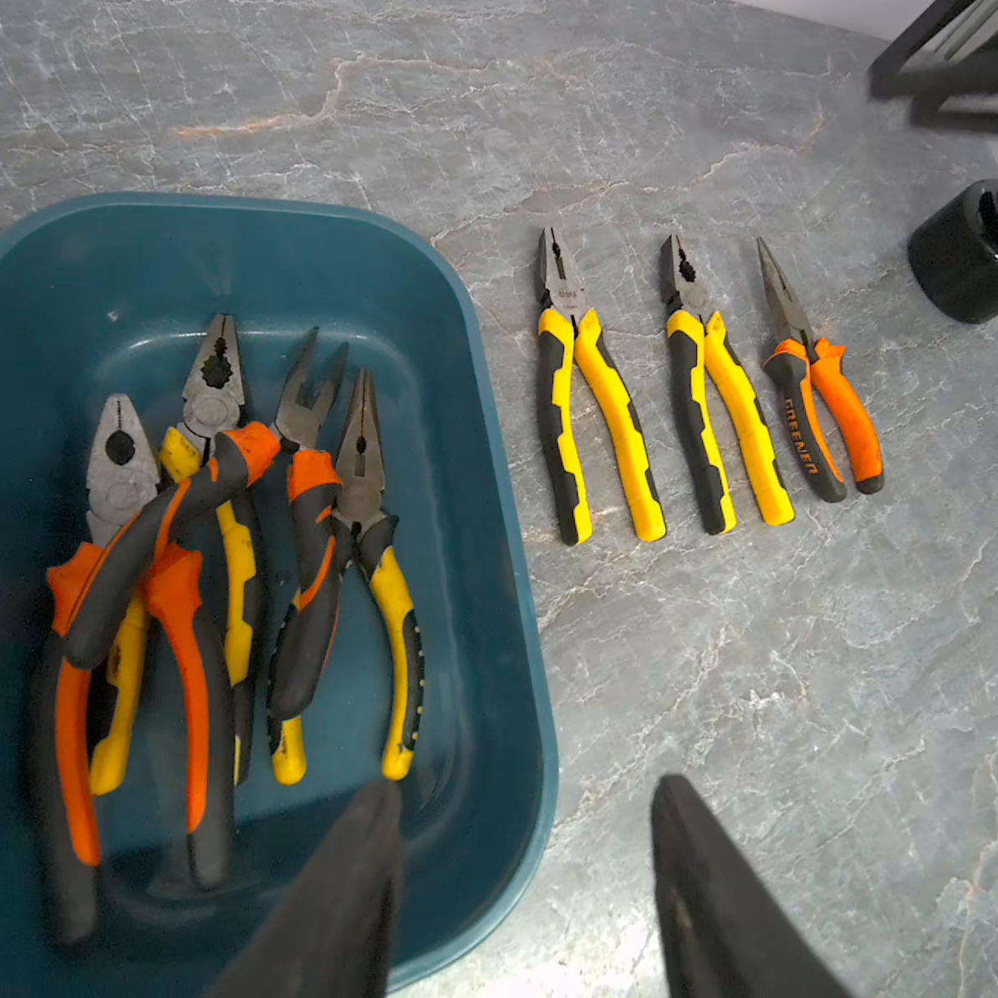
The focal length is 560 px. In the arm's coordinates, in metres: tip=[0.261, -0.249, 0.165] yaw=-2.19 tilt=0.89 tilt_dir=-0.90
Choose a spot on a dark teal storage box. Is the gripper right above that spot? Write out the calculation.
Dark teal storage box: pixel (89, 299)
Spot straight below the gripper: (395, 761)
Gap right in the image: about -0.132 m
Gap up in the image: about 0.156 m
Image right, in the arm's axes = (cos(yaw), sin(yaw)) = (cos(-2.19), sin(-2.19)) = (-0.580, -0.814)
Image up, in the arm's axes = (-sin(yaw), cos(yaw)) = (0.814, -0.580)
Move = gap right * image right + gap up * image up = -0.132 * (-0.580, -0.814) + 0.156 * (0.814, -0.580) = (0.204, 0.017) m
Goal = tip + move = (0.261, -0.249) + (0.204, 0.017) = (0.465, -0.232) m
Length of the move = sqrt(0.204^2 + 0.017^2) = 0.205 m
Lined up (within 0.02 m)? 0.205 >= 0.02, so no
